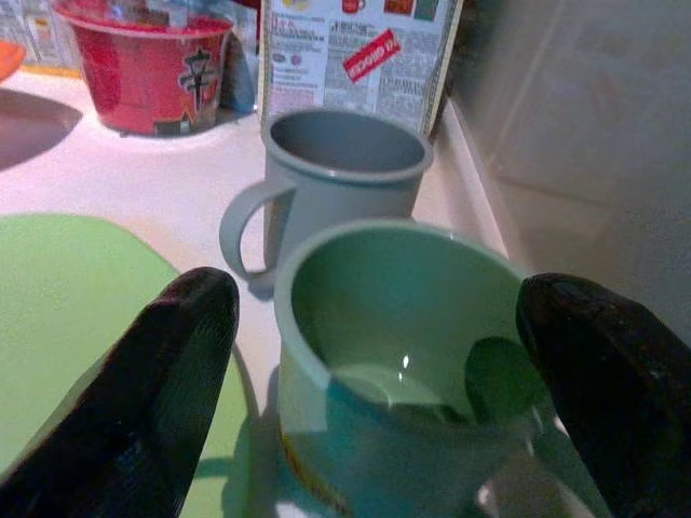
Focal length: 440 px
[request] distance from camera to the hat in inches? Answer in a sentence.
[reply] This photo doesn't show any hat.
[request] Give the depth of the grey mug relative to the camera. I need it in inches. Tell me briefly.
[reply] Looks like 7.1 in.
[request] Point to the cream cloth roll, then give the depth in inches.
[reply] I can't tell, because I don't see any cream cloth roll.
